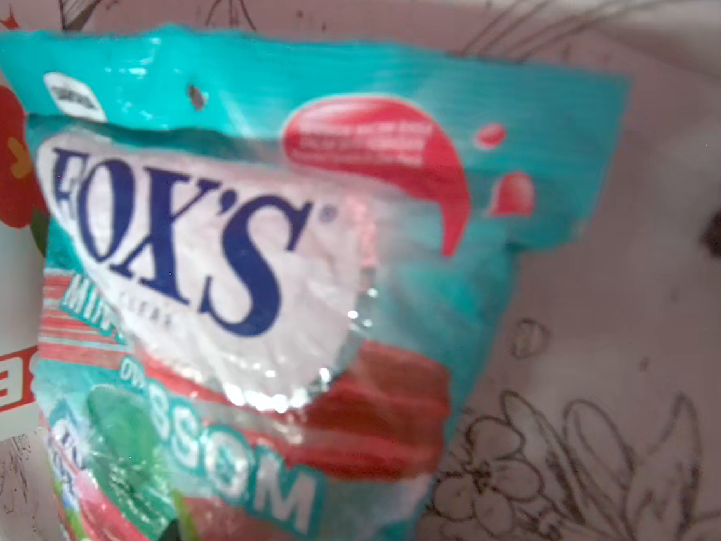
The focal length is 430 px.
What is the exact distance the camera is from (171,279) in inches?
2.49

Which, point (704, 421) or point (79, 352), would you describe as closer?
point (704, 421)

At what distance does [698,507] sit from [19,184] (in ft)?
0.544

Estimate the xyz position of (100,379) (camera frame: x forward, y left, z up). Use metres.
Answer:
(0.091, 0.062, -0.024)

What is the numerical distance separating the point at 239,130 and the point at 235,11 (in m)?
0.046

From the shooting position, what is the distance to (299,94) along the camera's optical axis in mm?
64

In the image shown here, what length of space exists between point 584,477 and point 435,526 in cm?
3.1

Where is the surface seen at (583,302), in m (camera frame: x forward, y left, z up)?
(0.073, -0.033, -0.005)

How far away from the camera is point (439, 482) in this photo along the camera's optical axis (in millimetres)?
89

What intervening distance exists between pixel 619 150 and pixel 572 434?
41 mm

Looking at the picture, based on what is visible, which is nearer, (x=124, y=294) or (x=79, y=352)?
(x=124, y=294)

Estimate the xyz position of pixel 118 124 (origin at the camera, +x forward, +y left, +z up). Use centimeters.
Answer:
(7.9, 4.8, 2.7)

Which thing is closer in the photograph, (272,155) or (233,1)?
(272,155)

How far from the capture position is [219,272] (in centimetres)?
6.1

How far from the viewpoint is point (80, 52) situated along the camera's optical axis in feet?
0.257

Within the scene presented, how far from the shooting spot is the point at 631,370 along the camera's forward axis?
7.2cm

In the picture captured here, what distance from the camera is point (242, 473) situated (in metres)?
0.062

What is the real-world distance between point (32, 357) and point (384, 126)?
0.431ft

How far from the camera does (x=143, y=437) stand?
84 millimetres

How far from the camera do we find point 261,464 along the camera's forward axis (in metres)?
0.061
